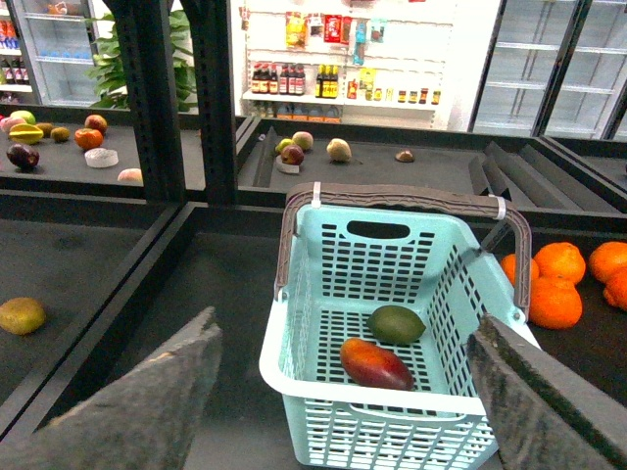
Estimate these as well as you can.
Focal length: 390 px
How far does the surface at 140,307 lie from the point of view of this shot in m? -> 0.674 m
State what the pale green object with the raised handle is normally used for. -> carrying shopping
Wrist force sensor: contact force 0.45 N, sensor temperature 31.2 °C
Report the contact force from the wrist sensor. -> 0.45 N
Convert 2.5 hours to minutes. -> 150 minutes
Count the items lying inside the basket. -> There are two items inside the basket.
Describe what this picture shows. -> A pale green shopping basket with produce in it sits on a dark surface in a shop-like scene, with orange produce to the right, shelves of bottles behind, and blurry gripper fingers in the foreground.
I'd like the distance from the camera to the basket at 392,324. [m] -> 0.596 m
